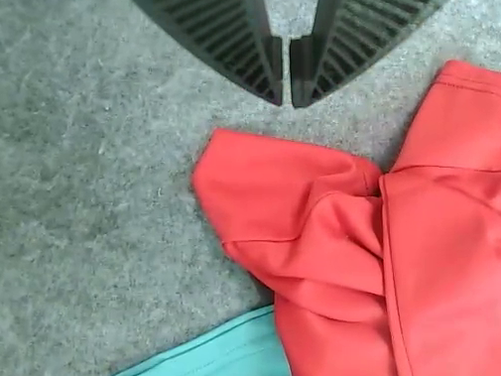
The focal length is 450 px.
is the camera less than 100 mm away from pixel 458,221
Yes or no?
No
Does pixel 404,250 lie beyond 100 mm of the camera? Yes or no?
Yes
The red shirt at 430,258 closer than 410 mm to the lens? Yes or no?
Yes
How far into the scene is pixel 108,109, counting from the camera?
It's roughly 263 mm from the lens.
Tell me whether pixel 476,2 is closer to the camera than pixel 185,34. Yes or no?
No
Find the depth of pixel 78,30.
Estimated at 263 mm.
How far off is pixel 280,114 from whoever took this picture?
Roughly 267 mm from the viewpoint.
